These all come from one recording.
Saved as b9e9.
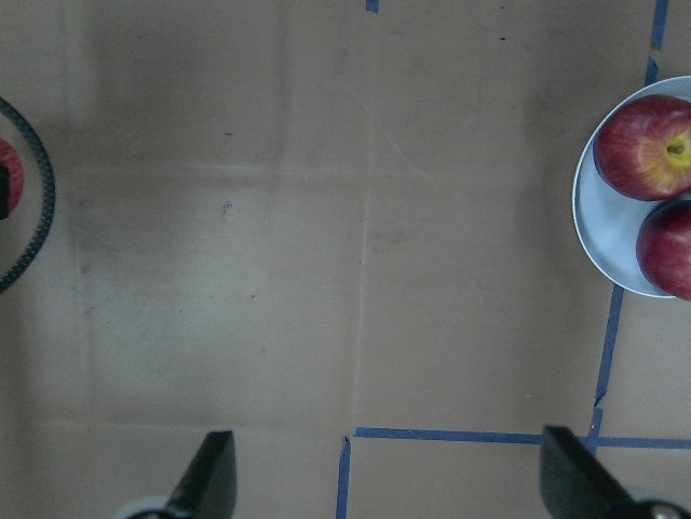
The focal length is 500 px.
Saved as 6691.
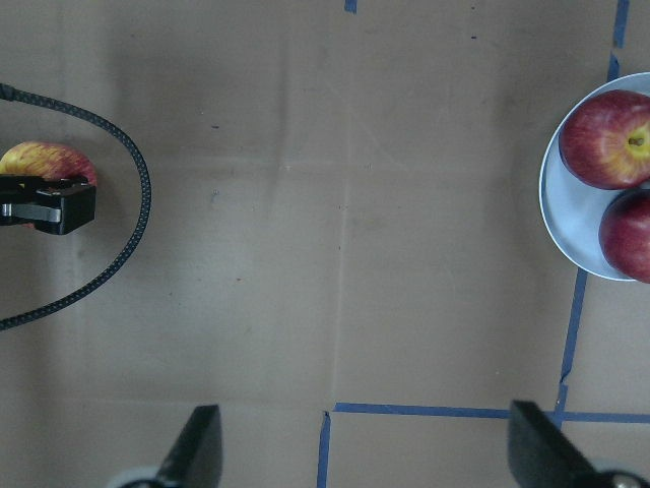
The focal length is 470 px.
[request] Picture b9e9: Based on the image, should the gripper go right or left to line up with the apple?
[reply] Right.
